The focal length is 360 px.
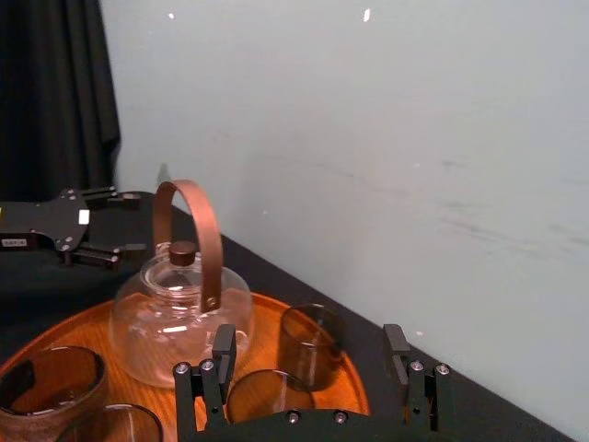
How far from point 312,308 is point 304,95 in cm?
29.4

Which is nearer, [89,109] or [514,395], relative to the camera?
[514,395]

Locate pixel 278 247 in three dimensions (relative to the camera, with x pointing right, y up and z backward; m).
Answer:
(-0.030, -0.034, -0.605)

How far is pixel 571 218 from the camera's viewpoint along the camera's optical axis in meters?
0.317

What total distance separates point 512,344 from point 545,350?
2.9 centimetres

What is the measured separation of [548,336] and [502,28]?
0.294m

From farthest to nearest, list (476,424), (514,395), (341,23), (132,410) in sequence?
(341,23)
(514,395)
(476,424)
(132,410)

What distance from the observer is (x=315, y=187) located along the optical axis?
522 mm

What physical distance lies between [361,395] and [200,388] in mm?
238

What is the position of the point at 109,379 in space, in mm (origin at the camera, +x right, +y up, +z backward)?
(-179, -147, -345)

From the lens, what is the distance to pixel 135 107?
0.869 m

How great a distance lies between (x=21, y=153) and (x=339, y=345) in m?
0.980

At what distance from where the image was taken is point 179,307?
32.8 cm

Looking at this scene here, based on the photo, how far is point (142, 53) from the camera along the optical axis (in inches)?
31.45

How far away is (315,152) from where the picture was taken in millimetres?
509

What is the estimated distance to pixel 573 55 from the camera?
0.296m

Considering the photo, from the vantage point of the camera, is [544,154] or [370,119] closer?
[544,154]

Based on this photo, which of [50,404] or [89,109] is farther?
[89,109]

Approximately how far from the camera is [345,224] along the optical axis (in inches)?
19.58

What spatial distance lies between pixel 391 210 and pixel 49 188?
36.92 inches

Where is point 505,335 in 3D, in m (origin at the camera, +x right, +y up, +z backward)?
(0.220, -0.115, -0.378)

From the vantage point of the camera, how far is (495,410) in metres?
0.363

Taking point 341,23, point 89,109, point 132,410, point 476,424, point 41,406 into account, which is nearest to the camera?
point 132,410
